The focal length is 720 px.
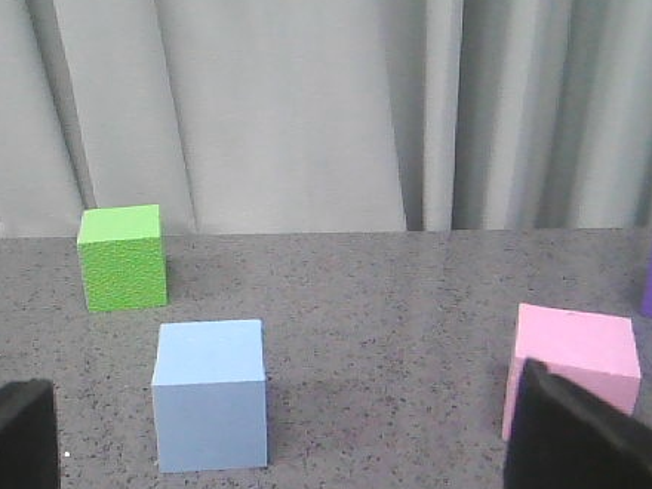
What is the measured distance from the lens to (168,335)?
41.4 cm

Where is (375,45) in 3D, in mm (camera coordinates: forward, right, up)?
(612, 41, 166)

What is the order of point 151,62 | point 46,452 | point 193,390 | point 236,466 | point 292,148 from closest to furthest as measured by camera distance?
point 46,452 → point 193,390 → point 236,466 → point 151,62 → point 292,148

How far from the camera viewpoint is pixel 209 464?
0.401m

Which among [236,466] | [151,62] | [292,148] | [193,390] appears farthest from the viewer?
[292,148]

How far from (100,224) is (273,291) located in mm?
145

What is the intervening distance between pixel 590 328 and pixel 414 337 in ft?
0.433

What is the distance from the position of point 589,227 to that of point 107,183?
1.463 feet

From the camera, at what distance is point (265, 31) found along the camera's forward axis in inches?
24.02

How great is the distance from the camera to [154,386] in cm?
37.3

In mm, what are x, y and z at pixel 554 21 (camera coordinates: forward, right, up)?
(636, 193, 189)

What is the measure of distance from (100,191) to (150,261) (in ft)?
0.449

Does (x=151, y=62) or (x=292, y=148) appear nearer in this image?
(x=151, y=62)

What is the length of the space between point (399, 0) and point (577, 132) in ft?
0.687

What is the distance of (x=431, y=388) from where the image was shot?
1.546 feet

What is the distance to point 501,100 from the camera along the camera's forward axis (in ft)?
2.157

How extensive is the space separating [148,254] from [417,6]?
306mm

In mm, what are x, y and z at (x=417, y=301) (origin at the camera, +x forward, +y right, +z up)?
(569, 71, -44)

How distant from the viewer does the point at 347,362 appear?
1.624ft

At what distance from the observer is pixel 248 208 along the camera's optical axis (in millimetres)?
676

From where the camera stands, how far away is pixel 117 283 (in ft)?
1.778

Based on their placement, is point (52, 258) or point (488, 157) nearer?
point (52, 258)

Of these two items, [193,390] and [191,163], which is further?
[191,163]
